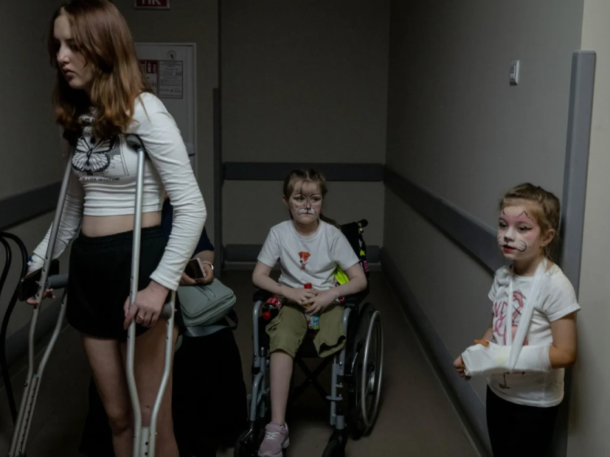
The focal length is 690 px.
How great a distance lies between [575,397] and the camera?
1.93 m

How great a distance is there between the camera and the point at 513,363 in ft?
5.69

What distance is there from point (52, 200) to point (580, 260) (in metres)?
3.16

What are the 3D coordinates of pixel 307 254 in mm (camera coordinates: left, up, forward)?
(-9, -108, 2863)

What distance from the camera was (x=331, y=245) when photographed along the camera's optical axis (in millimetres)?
2854

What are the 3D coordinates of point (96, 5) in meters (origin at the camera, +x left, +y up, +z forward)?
(0.49, 0.52, 1.63)

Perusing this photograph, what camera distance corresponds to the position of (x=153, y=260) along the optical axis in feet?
5.80

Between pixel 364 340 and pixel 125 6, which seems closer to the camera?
pixel 364 340

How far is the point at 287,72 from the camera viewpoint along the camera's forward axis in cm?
571

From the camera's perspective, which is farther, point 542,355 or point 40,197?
point 40,197

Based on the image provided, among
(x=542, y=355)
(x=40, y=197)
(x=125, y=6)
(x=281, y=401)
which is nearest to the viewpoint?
(x=542, y=355)

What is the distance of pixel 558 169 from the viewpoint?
196 cm

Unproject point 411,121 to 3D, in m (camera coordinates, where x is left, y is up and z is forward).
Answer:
(-0.70, 0.70, 4.57)

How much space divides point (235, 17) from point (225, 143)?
1020mm

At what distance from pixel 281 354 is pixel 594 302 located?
3.90ft

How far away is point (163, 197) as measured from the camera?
1.83m

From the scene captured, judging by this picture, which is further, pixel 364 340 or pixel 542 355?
pixel 364 340

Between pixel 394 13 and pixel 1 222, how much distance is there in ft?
11.2

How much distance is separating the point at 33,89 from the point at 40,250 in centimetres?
219

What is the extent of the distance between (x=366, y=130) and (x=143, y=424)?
4.29 metres

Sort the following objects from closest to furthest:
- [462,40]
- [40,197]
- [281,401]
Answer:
[281,401]
[462,40]
[40,197]

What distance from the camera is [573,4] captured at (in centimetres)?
188

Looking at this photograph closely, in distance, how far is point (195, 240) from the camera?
1.69 metres
